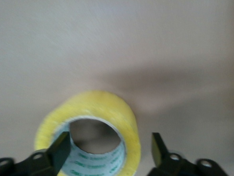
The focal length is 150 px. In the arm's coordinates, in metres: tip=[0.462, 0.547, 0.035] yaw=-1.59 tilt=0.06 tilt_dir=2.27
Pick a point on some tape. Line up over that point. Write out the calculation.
Tape: at (94, 136)
Spot straight below the gripper: (115, 120)
Gap right in the image: about -0.030 m
Gap up in the image: about -0.023 m
Image right, in the arm's axes = (cos(yaw), sin(yaw)) = (cos(-1.59), sin(-1.59)) = (-0.019, -1.000)
Image up, in the arm's axes = (-sin(yaw), cos(yaw)) = (1.000, -0.019)
Move = gap right * image right + gap up * image up = -0.030 * (-0.019, -1.000) + (-0.023) * (1.000, -0.019) = (-0.022, 0.030) m
Target = tip + move = (0.462, 0.547) + (-0.022, 0.030) = (0.440, 0.577) m
Length of the move = sqrt((-0.022)^2 + 0.030^2) = 0.037 m
Lined up to begin with (within 0.02 m)? 0.037 >= 0.02, so no
